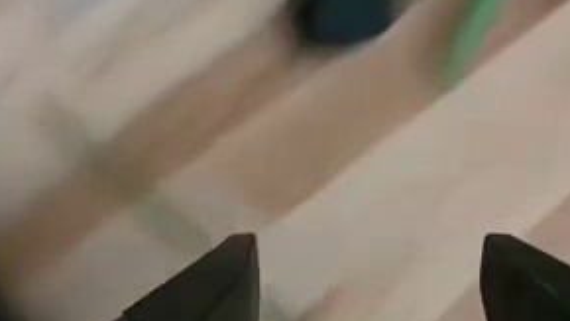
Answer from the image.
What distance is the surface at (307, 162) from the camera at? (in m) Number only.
0.286
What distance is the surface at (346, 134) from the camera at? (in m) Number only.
0.290
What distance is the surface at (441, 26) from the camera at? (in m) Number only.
0.297
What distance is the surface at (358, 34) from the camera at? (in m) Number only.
0.272
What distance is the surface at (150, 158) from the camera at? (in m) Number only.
0.264
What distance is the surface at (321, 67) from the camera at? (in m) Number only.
0.281
